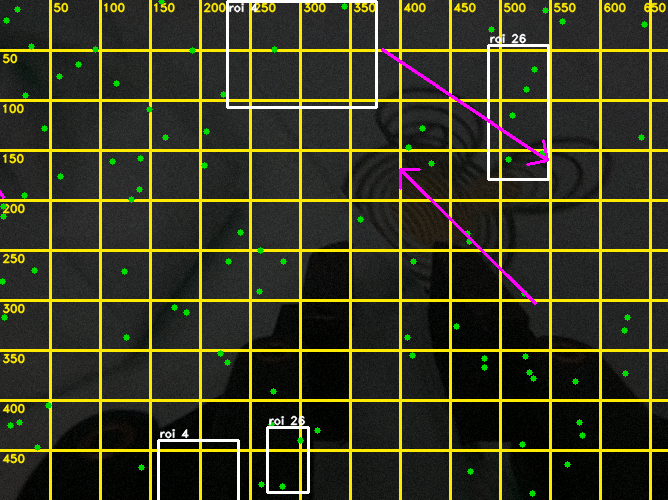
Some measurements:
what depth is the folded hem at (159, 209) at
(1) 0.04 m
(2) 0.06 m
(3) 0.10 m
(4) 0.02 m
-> (3)
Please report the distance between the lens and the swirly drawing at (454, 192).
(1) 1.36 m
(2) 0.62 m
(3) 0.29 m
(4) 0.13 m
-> (4)
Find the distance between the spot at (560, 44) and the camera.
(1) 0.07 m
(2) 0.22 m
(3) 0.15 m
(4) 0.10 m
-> (3)
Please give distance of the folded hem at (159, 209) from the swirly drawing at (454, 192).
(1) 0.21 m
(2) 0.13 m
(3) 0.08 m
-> (3)
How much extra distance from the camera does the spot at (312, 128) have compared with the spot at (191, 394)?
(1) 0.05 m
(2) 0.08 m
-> (1)
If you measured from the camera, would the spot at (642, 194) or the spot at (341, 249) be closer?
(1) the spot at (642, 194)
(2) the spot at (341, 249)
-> (2)
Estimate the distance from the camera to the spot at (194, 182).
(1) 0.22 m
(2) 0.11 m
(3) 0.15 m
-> (2)
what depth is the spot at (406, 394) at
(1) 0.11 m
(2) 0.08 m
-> (1)
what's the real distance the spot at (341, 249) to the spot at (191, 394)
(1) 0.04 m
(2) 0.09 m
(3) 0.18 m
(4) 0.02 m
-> (1)
